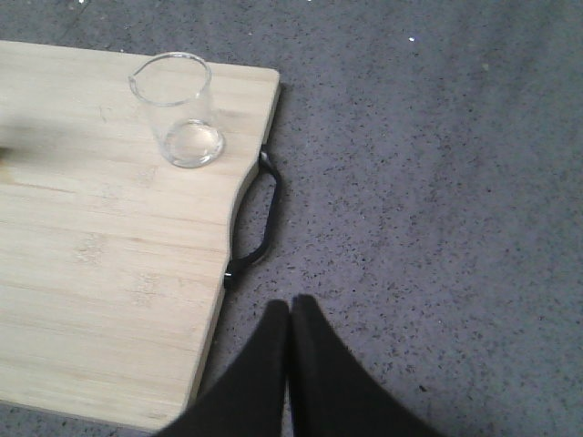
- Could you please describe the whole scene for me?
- A pale wooden board with a dark handle on its side rests on a dark, speckled surface. A clear glass stands near one corner of the board, and part of something is just visible at the left edge. A dark shape, probably part of the gripper, reaches in from the bottom of the view.
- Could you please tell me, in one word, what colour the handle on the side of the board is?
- Black
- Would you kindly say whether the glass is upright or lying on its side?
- It is upright.
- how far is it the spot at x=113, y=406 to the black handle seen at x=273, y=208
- 0.144 metres
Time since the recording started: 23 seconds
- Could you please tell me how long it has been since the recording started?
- It has been 23 seconds since the recording started.
